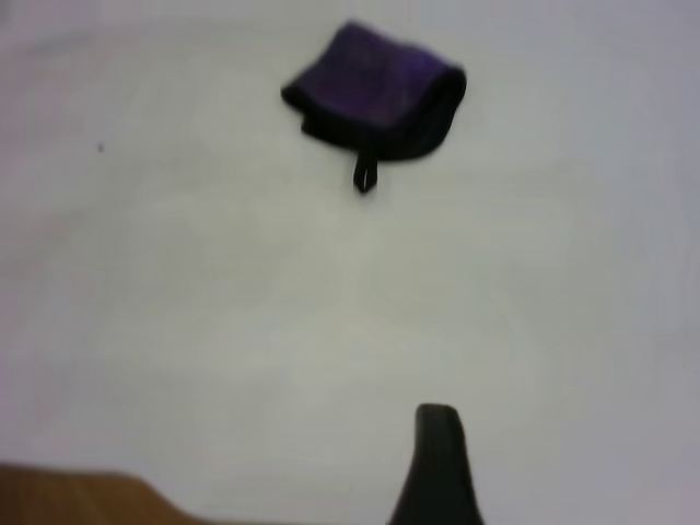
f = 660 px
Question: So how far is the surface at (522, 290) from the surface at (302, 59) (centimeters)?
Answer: Approx. 26.8 centimeters

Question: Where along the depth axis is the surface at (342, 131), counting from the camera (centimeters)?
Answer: Approx. 53.6 centimeters

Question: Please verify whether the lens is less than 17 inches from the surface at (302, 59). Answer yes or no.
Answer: No

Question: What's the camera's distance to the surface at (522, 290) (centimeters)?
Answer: Approx. 49.2 centimeters

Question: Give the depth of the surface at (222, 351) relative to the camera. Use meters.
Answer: Approx. 0.471 meters

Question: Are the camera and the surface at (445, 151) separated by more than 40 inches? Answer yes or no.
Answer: No

